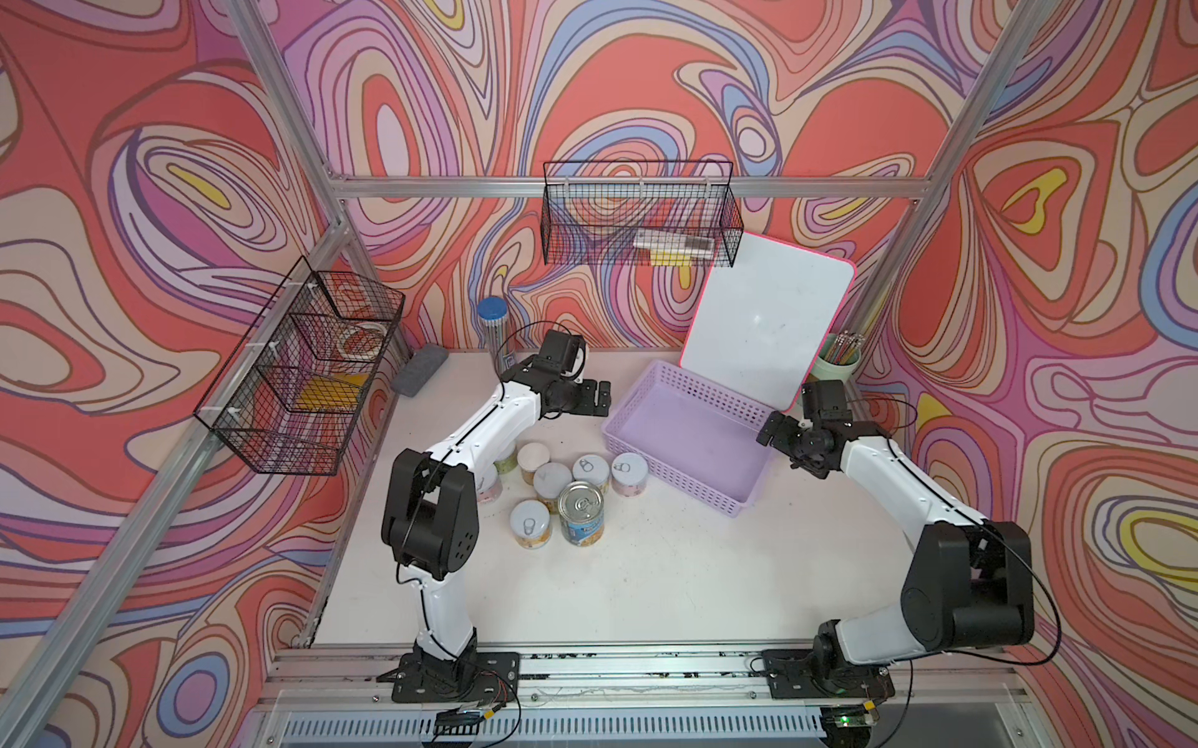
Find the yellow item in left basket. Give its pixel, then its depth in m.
(330, 391), 0.726 m
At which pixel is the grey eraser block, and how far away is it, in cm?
(417, 373), 115.0 cm
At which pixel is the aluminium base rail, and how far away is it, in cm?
(562, 699), 73.4 cm
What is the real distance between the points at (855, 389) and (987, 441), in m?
0.427
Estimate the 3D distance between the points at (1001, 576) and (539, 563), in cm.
69.1
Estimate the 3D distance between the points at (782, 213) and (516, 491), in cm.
82.1
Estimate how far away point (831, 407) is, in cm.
70.7
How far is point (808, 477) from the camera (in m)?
0.840
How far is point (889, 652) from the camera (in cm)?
55.3
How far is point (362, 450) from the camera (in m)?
1.060
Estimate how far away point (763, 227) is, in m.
1.007
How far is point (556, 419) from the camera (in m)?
0.811
